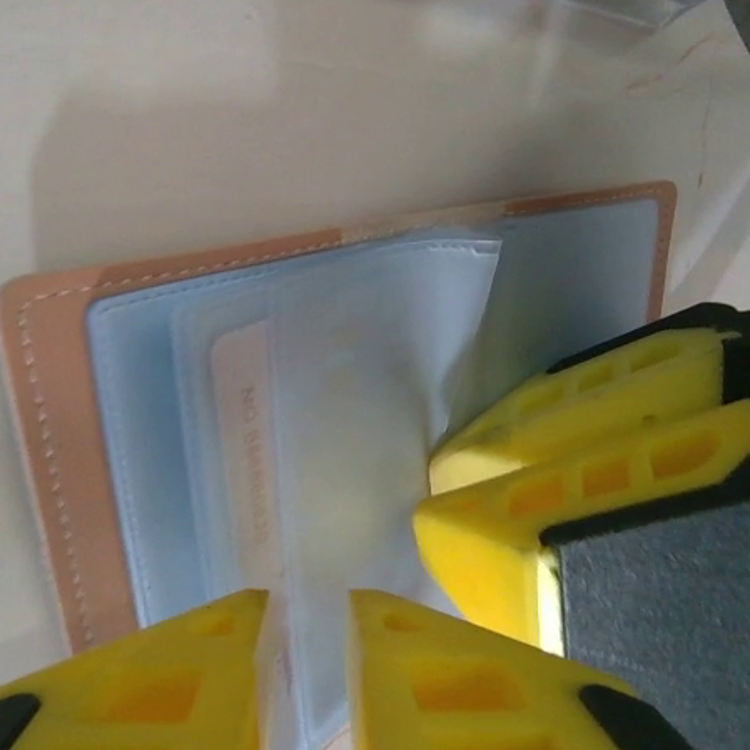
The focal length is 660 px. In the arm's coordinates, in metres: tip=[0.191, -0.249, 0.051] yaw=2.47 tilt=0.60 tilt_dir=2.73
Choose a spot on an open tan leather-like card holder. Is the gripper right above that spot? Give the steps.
Open tan leather-like card holder: pixel (39, 463)
Spot straight below the gripper: (208, 526)
Gap right in the picture ≈ -0.026 m
Gap up in the picture ≈ 0.019 m
Picture right, in the arm's axes = (cos(yaw), sin(yaw)) = (cos(2.47), sin(2.47)) = (-0.783, 0.622)
Picture up, in the arm's axes = (-sin(yaw), cos(yaw)) = (-0.622, -0.783)
Move = gap right * picture right + gap up * picture up = -0.026 * (-0.783, 0.622) + 0.019 * (-0.622, -0.783) = (0.009, -0.031) m
Target = tip + move = (0.191, -0.249) + (0.009, -0.031) = (0.200, -0.280) m
Length of the move = sqrt(0.009^2 + (-0.031)^2) = 0.032 m
Lined up (within 0.02 m)? 0.032 >= 0.02, so no
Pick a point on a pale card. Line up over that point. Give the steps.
Pale card: pixel (239, 455)
Spot straight below the gripper: (208, 526)
Gap right in the picture ≈ 0.007 m
Gap up in the picture ≈ 0.012 m
Picture right, in the arm's axes = (cos(yaw), sin(yaw)) = (cos(2.47), sin(2.47)) = (-0.783, 0.622)
Picture up, in the arm's axes = (-sin(yaw), cos(yaw)) = (-0.622, -0.783)
Move = gap right * picture right + gap up * picture up = 0.007 * (-0.783, 0.622) + 0.012 * (-0.622, -0.783) = (-0.013, -0.005) m
Target = tip + move = (0.191, -0.249) + (-0.013, -0.005) = (0.178, -0.254) m
Length of the move = sqrt((-0.013)^2 + (-0.005)^2) = 0.014 m
Lined up to begin with (within 0.02 m)? 0.014 < 0.02, so yes
